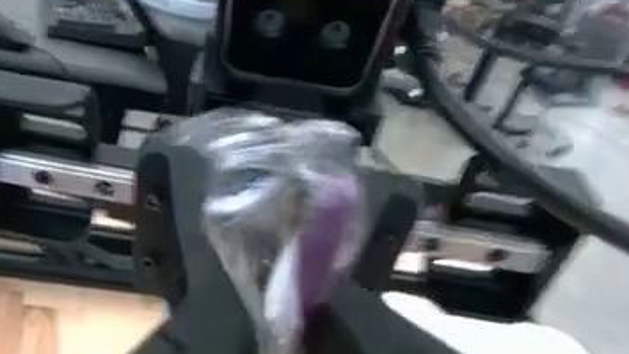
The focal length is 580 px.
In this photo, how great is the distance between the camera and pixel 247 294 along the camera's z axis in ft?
0.280

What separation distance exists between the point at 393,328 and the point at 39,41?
84.9 cm

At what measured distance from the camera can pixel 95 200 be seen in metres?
0.179

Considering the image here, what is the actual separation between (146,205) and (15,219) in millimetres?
60

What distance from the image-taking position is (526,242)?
0.191 metres

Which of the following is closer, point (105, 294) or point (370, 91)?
point (370, 91)

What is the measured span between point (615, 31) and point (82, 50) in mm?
4953

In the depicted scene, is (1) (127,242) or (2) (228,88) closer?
(2) (228,88)

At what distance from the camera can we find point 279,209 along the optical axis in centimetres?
8.2

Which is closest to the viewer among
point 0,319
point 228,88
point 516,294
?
point 228,88

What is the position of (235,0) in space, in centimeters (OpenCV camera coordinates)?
(-2.2, -4.9, 15.9)

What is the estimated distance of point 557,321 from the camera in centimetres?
264.4

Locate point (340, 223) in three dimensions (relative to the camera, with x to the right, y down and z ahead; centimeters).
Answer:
(0.3, 0.7, 8.4)

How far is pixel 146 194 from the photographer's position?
0.156m

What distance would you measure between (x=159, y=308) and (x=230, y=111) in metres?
0.366

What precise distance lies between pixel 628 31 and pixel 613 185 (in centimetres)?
126.2

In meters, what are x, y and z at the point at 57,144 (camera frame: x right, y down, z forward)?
(-0.082, -0.010, 0.174)

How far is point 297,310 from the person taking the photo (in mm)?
88

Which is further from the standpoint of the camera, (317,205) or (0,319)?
(0,319)

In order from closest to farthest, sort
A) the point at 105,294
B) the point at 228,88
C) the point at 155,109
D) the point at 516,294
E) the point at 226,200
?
1. the point at 226,200
2. the point at 228,88
3. the point at 516,294
4. the point at 105,294
5. the point at 155,109

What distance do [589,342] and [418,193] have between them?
2.733 meters

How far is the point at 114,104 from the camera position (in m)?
0.781

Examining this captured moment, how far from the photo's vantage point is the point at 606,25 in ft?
16.007
